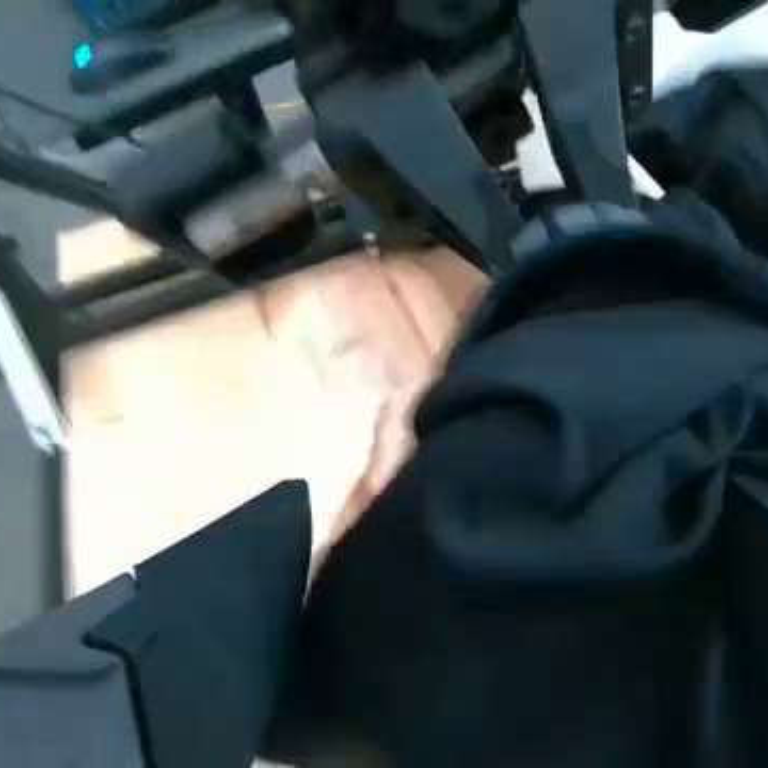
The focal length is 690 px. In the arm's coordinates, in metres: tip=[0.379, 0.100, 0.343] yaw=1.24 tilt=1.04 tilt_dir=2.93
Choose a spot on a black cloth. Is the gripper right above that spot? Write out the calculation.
Black cloth: pixel (754, 137)
Where the gripper would land: (524, 501)
Gap right in the image ~ 0.144 m
Gap up in the image ~ 0.343 m
Image right, in the arm's axes = (cos(yaw), sin(yaw)) = (cos(1.24), sin(1.24)) = (0.325, 0.946)
Image up, in the arm's axes = (-sin(yaw), cos(yaw)) = (-0.946, 0.325)
Move = gap right * image right + gap up * image up = 0.144 * (0.325, 0.946) + 0.343 * (-0.946, 0.325) = (-0.278, 0.248) m
Target = tip + move = (0.379, 0.100) + (-0.278, 0.248) = (0.101, 0.348) m
Distance to move = sqrt((-0.278)**2 + 0.248**2) = 0.373 m
Lined up (within 0.02 m)? 0.373 >= 0.02, so no
